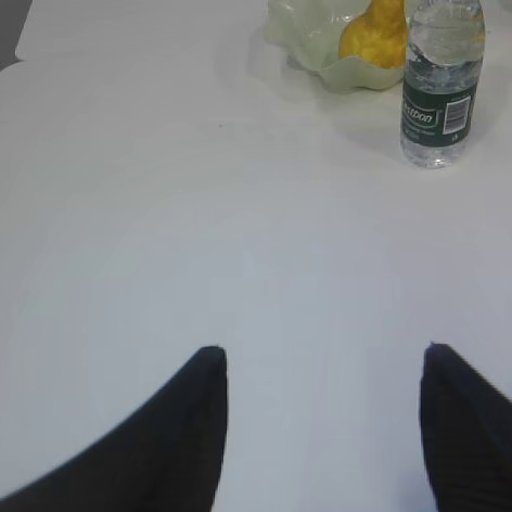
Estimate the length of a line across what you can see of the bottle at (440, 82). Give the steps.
True size ≈ 5.6 cm
Edges: (404, 79), (476, 86)
Apparent size = √((476 - 404)² + (86 - 79)²) = 72 px
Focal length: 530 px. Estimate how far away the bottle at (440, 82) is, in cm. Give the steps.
Depth = focal length · true size / apparent size = 530 · 5.6 / 72 = 41.2 cm
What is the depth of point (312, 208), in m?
0.457
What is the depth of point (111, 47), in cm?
65.3
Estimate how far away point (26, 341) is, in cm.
40.4
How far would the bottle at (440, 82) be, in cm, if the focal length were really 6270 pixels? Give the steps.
Depth = focal length · true size / apparent size = 6270 · 5.6 / 72 = 487.7 cm
